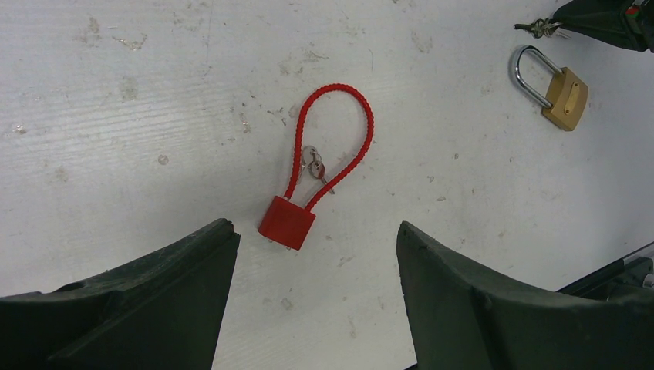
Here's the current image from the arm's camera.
Prompt: Would the NumPy slice img[:, :img.shape[1] // 2] include the padlock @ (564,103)?
Response: No.

Prompt: If a sideways scanning beam hits the padlock after the thin key @ (316,167), is it travelling toward the right or left?
Response: Right.

